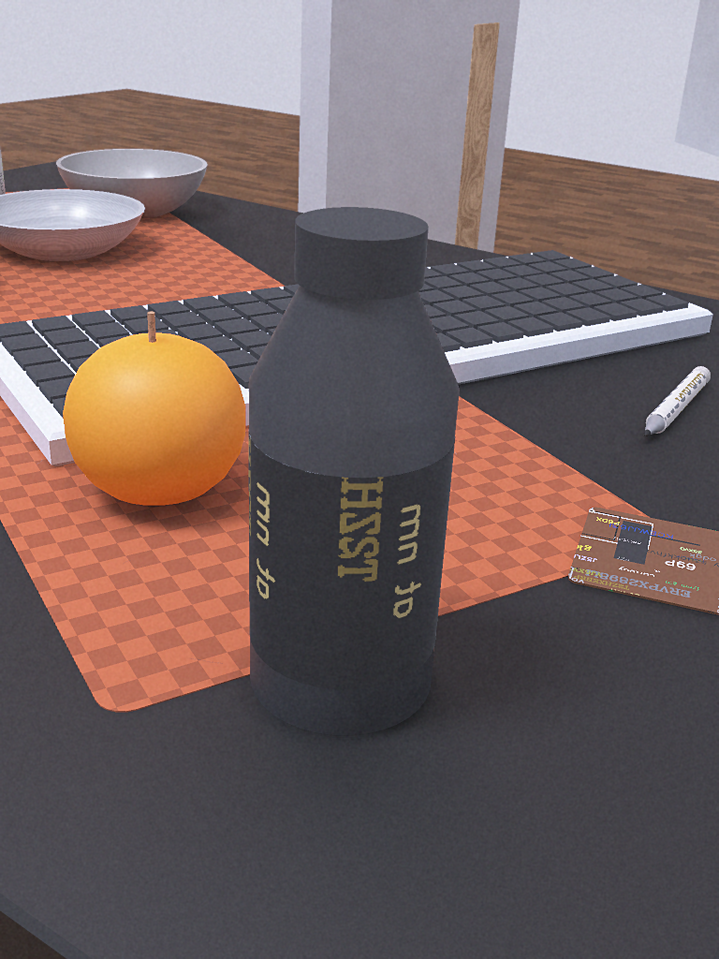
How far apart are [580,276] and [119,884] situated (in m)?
0.456

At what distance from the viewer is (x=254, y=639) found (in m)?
0.276

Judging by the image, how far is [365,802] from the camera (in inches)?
9.89

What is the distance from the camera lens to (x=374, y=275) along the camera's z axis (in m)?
0.225

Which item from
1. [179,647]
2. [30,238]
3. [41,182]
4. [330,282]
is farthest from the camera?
[41,182]

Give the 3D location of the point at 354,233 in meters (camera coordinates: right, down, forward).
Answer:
(-0.001, -0.053, 0.226)

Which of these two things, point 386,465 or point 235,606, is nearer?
point 386,465

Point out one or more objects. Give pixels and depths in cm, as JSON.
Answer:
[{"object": "bowl", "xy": [66, 215], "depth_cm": 68.2}]

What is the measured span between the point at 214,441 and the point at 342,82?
125.7 centimetres

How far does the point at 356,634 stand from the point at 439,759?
0.040 metres

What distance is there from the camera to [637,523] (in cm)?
37.6

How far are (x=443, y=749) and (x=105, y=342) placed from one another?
0.274 metres

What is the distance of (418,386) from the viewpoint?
0.771ft

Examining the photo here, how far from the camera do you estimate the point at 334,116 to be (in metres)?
1.489

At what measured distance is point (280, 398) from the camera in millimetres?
236

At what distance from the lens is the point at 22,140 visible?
4710 mm

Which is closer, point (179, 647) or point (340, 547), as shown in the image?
point (340, 547)

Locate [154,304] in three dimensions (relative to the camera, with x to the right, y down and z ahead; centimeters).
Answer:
(-10.1, -8.6, 51.7)
